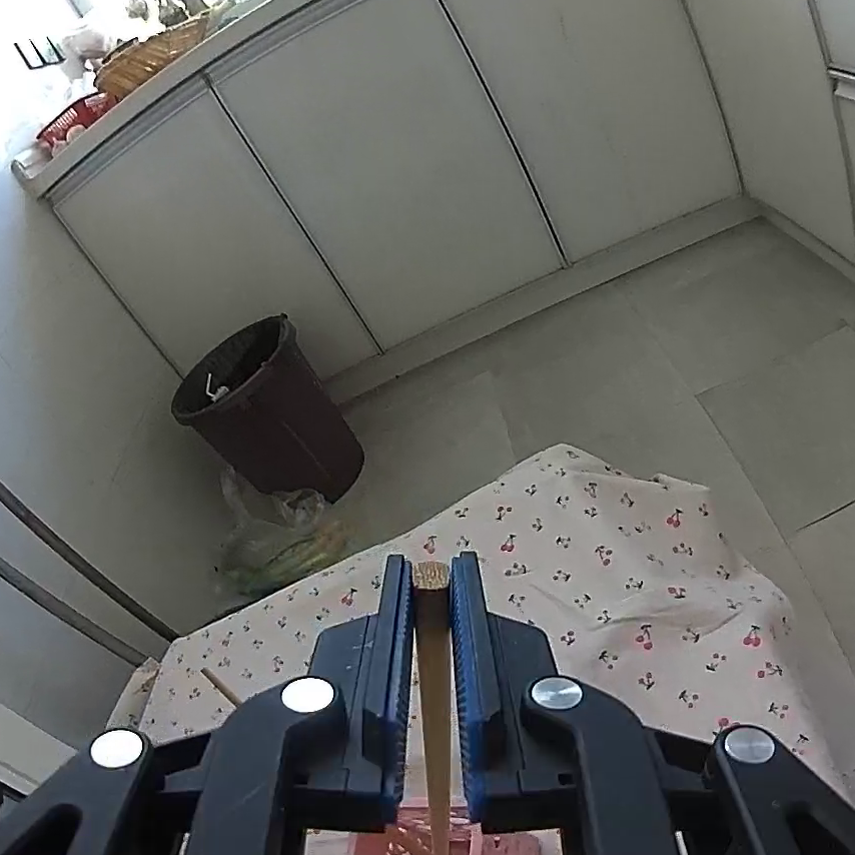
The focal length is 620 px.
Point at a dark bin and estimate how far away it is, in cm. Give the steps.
Position in the image: (279, 429)
Edge pixels: (219, 453), (327, 393)
Size in pixels = sqrt((327 - 219)^2 + (453 - 393)^2) = 124 px
Physical size: about 21.4 cm
Depth = focal length * physical size / size in pixels = 620 * 21.4 / 124 = 107.0 cm
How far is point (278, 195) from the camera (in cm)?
102.5
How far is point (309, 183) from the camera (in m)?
1.017
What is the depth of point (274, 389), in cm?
96.9
